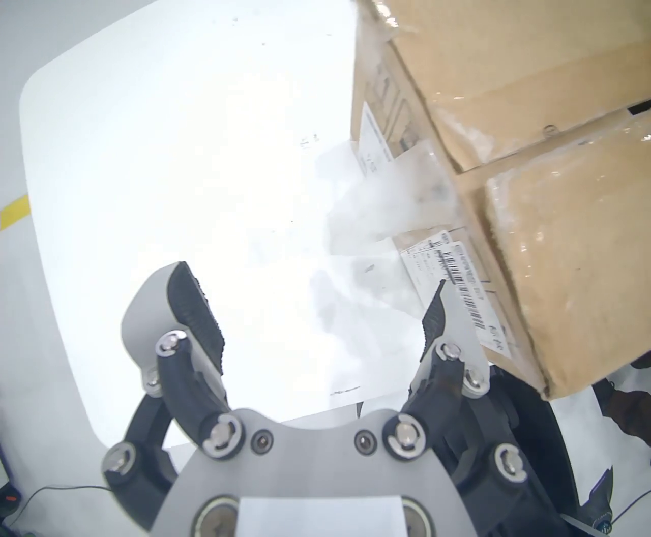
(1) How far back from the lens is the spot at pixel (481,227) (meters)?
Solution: 0.114
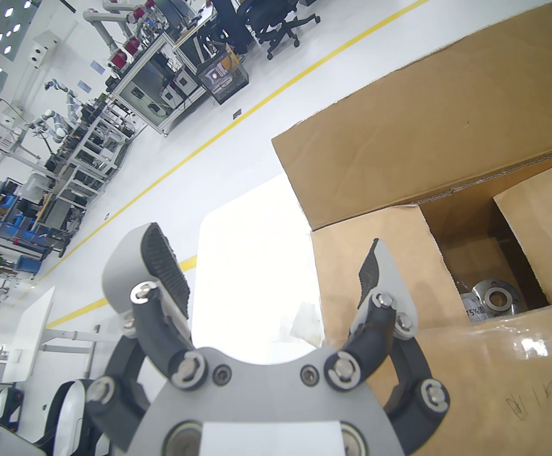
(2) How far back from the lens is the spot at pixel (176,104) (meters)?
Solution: 2.788
